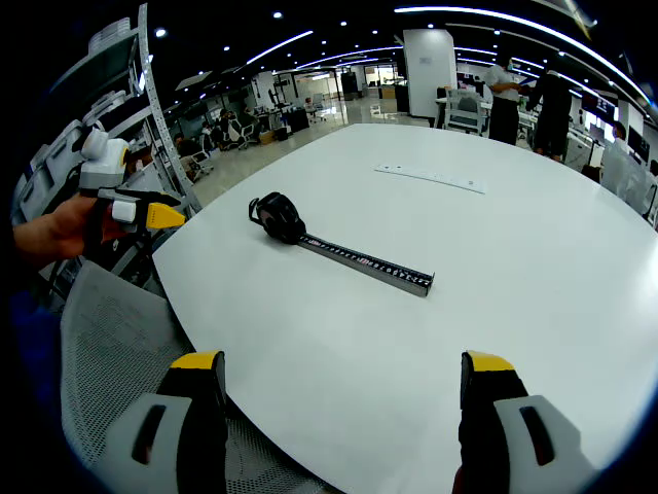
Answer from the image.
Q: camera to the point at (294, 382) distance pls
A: About 21.4 centimetres.
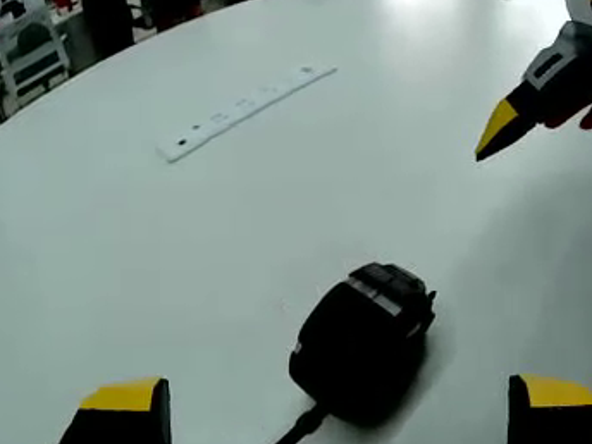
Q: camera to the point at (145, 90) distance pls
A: About 57.6 centimetres.
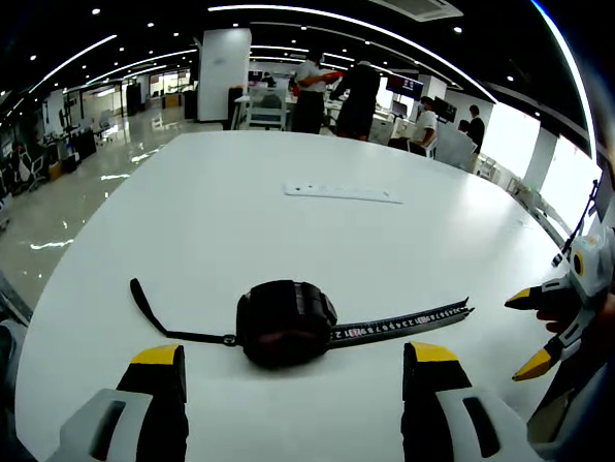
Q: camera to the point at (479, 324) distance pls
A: About 24.2 centimetres.
